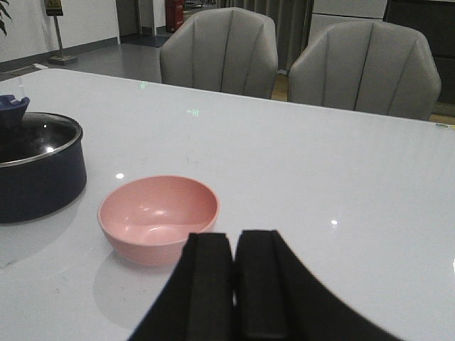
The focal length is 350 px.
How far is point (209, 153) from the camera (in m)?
0.65
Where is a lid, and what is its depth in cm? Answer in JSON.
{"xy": [43, 134], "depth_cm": 49.3}
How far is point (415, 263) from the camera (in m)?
0.41
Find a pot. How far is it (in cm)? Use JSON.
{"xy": [43, 175], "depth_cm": 43.0}
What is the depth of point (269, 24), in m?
1.29
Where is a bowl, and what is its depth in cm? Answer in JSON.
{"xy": [147, 218], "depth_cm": 43.8}
